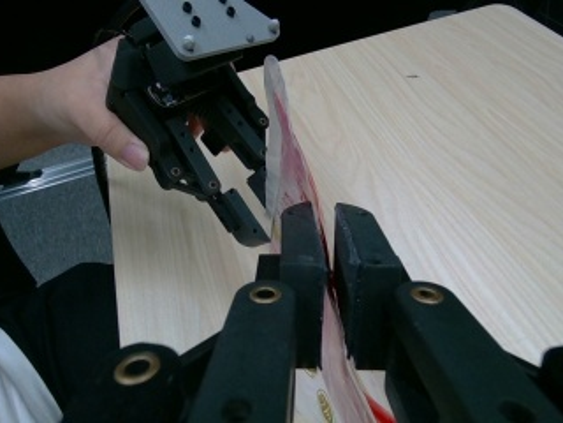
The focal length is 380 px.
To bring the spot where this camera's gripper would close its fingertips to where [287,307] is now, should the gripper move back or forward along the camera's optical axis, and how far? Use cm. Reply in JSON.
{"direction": "back", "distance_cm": 4.5}

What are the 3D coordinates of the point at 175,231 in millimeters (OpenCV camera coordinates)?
(-99, 19, 360)

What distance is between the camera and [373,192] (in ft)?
1.194

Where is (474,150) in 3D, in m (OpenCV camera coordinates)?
(0.197, -0.062, 0.383)

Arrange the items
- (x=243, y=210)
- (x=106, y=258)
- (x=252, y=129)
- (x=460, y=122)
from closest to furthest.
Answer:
(x=243, y=210)
(x=252, y=129)
(x=460, y=122)
(x=106, y=258)

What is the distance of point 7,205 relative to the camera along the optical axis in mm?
1221

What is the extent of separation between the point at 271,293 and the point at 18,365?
37.4cm

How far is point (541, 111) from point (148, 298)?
0.441m

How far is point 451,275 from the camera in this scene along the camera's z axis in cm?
30.5

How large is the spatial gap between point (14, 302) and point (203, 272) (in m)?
0.229

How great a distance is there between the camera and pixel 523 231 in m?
0.322

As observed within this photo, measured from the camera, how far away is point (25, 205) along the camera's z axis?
121.4cm

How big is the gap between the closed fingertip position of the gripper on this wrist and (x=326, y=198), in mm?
257

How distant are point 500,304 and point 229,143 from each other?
0.235 m

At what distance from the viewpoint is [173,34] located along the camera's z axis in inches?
6.53

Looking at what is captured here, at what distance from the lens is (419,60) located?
48.4 cm

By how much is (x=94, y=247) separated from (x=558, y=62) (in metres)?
1.115

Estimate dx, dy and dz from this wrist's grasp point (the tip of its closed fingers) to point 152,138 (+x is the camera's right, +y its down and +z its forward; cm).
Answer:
(-8.4, -4.7, 10.4)

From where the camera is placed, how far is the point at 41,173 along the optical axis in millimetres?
1268

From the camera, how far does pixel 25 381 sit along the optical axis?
0.331 meters

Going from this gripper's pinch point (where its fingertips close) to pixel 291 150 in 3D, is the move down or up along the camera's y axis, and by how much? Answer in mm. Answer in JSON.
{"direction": "up", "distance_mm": 26}

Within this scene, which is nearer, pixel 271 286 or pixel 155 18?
pixel 271 286

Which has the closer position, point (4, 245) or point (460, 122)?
point (460, 122)

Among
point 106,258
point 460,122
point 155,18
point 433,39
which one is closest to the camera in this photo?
point 155,18

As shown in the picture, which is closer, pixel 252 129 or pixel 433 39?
pixel 252 129

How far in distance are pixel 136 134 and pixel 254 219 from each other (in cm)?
8.4

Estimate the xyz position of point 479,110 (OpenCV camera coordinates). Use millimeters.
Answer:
(220, -113, 417)
